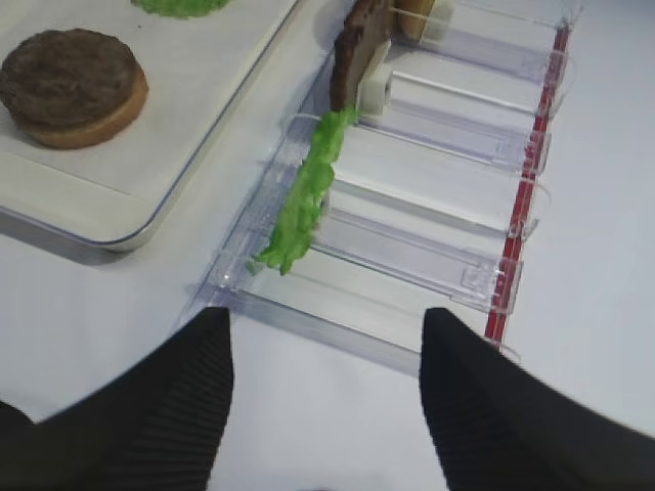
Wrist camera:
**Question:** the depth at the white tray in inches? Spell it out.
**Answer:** Fourteen inches

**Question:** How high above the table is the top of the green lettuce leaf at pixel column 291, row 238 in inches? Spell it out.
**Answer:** Four inches

